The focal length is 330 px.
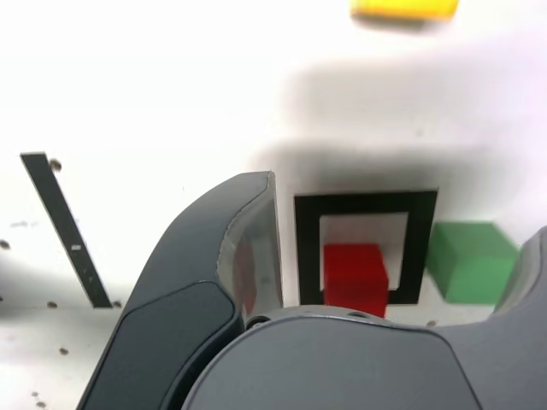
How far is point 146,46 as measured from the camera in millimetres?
193

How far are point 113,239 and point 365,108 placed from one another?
0.211 m

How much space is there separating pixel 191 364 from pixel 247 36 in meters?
0.177

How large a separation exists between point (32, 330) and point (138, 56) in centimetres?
29.6

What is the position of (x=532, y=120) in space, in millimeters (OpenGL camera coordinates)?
(156, 51, -197)

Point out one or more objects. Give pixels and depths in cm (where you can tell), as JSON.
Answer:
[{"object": "thin black strip", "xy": [67, 228], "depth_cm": 26.2}, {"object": "red cube", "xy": [353, 272], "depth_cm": 22.2}, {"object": "yellow cube", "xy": [404, 9]}, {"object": "green cube", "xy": [471, 260], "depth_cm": 20.2}]

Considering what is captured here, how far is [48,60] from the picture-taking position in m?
0.200

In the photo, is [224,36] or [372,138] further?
[372,138]

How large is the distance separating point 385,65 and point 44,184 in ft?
0.812

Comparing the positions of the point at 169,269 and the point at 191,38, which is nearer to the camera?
the point at 169,269

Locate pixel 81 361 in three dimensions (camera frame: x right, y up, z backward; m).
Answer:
(-0.198, -0.164, -0.346)

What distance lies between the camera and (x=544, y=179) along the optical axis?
21.4 cm

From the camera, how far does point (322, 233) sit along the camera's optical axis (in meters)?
0.247

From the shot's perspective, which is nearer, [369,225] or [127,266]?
[369,225]

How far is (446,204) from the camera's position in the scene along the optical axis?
8.99 inches

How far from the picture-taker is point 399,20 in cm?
17.7

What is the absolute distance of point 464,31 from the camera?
17.7 centimetres

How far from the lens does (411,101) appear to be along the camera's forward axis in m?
0.197
